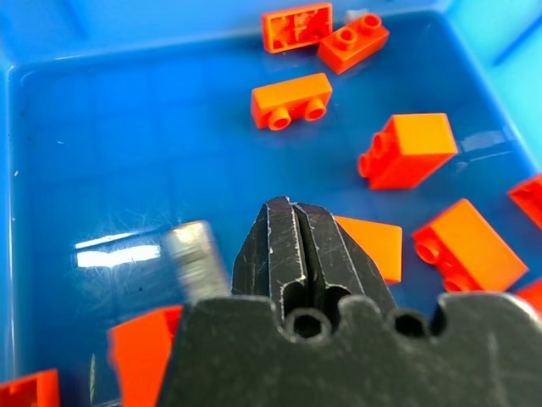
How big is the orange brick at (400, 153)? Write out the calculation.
True size ≈ 4.3 cm
Edge pixels: (368, 180), (447, 116)
Size in pixels = sqrt((447 - 368)^2 + (180 - 116)^2) = 102 px
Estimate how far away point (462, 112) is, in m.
0.18
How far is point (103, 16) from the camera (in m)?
0.16
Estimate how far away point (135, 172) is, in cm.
15.7
